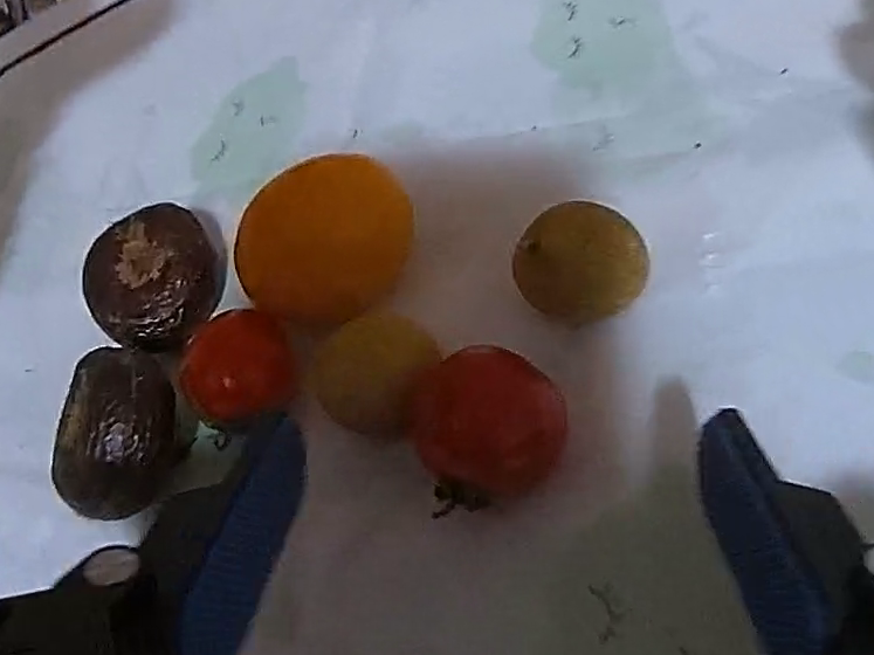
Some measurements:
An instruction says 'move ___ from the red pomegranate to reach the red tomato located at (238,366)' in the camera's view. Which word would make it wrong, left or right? Right.
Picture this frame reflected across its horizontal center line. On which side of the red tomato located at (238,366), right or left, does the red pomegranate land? Right.
